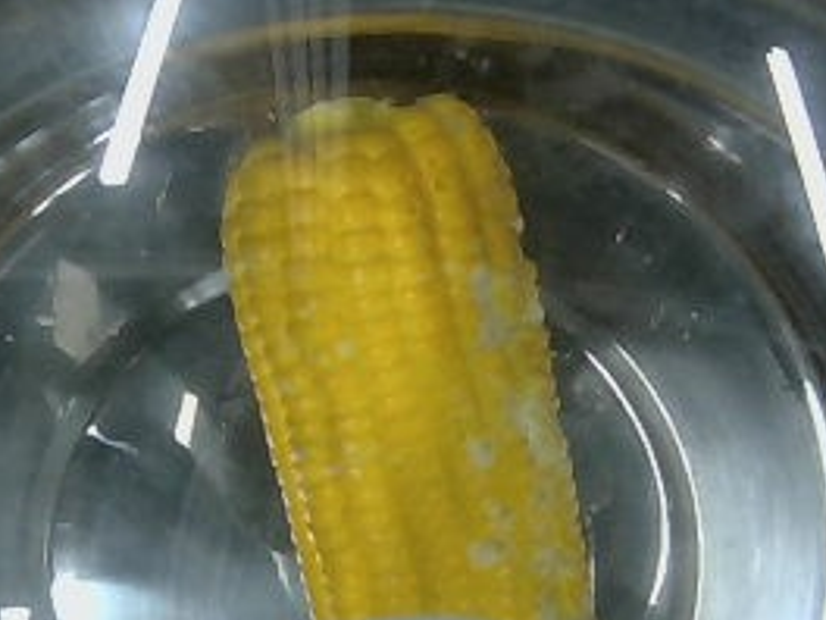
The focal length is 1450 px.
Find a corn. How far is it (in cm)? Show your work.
Location: (383, 277)
Opposite edges: (262, 409), (548, 355)
Apparent size = √((548 − 262)² + (409 − 355)²) = 291 px
Actual size ≈ 4.8 cm
Depth = focal length × actual size / apparent size = 1450 × 4.8 / 291 = 23.9 cm
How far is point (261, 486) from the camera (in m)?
0.291
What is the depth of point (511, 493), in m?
0.233
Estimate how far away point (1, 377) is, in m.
0.270
